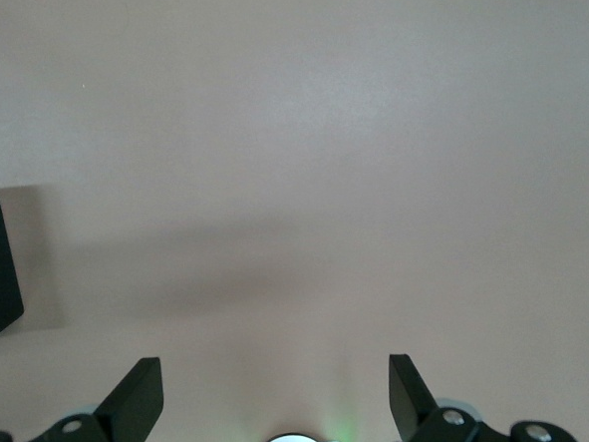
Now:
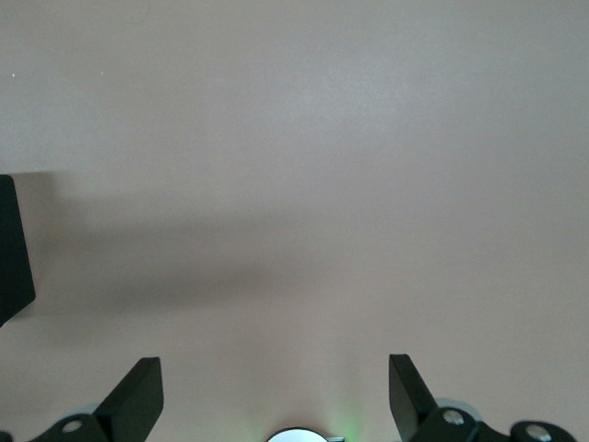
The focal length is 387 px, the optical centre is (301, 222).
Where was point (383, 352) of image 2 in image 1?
[378, 355]
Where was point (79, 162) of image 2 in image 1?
[63, 175]
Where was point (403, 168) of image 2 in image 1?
[387, 170]
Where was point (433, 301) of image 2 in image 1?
[422, 302]
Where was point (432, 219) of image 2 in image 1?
[418, 219]
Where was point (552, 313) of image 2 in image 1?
[542, 309]
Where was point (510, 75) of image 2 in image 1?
[490, 74]
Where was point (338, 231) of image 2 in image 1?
[325, 235]
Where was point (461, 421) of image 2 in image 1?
on the gripper
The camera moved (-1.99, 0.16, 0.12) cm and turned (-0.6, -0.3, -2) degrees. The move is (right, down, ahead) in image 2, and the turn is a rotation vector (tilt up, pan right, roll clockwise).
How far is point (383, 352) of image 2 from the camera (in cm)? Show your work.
In image 1: (378, 355)
Lens distortion: small
With the camera's turn undone = (378, 355) rotated by (0.6, 0.3, 2) degrees = (375, 353)
Shift in x = 375 - 383 = -8 px, too small to triangulate
Estimated depth ~ 70.7 cm
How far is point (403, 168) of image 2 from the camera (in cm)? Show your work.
In image 1: (387, 170)
Lens distortion: small
With the camera's turn undone = (387, 170) rotated by (0.6, 0.3, 2) degrees = (391, 169)
Shift in x = 391 - 403 = -12 px
Pixels from centre = 391 - 301 = 90 px
Depth = (focal length * move right - pixels from centre * move ahead) / shift = (387 * (-1.99) - 90 * 0.12) / (-12) = (-770.13 - 10.8) / (-12) = -780.93 / (-12) = 65.1 cm
